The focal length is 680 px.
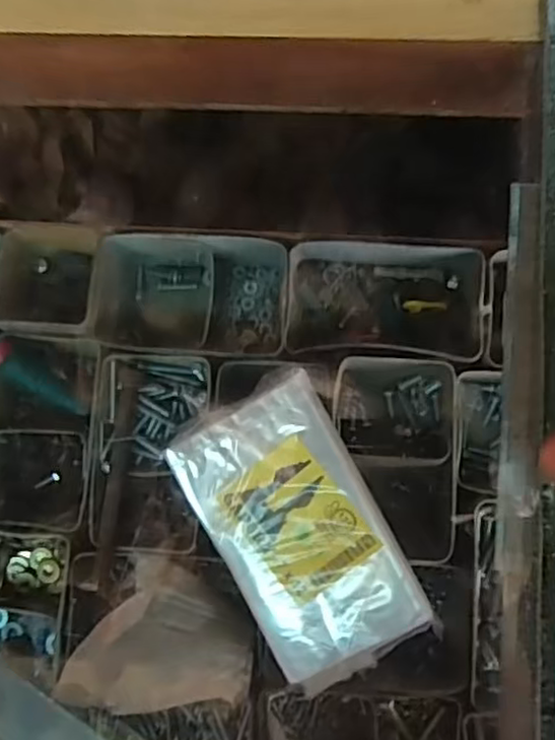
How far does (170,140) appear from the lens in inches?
52.20

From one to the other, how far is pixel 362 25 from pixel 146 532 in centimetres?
24.9

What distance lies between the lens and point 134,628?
293 millimetres

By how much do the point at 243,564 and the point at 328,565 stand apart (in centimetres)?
3.9

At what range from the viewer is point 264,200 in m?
1.283

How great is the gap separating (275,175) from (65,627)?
3.473 ft

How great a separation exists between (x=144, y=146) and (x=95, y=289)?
1051 mm

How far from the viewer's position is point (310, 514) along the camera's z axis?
0.302 metres

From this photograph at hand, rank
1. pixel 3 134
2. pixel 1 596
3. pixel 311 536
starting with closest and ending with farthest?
1. pixel 311 536
2. pixel 1 596
3. pixel 3 134

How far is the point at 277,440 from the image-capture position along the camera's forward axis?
1.001 feet

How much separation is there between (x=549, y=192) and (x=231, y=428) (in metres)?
0.171

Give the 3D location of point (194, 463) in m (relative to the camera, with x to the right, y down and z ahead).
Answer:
(-0.038, 0.043, 0.310)

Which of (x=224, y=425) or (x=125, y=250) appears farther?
(x=125, y=250)

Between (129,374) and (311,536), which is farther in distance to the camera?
(129,374)

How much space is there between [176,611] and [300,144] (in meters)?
1.075

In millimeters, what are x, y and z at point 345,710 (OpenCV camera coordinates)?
(34, 169, 334)

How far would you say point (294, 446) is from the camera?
0.302 meters

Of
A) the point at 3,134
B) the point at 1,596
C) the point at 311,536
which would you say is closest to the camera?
the point at 311,536

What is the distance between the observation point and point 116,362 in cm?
35.0

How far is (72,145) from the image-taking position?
1.281 meters

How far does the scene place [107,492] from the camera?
33.5cm

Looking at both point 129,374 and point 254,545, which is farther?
point 129,374

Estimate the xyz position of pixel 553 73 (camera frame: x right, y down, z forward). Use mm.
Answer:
(81, -86, 197)
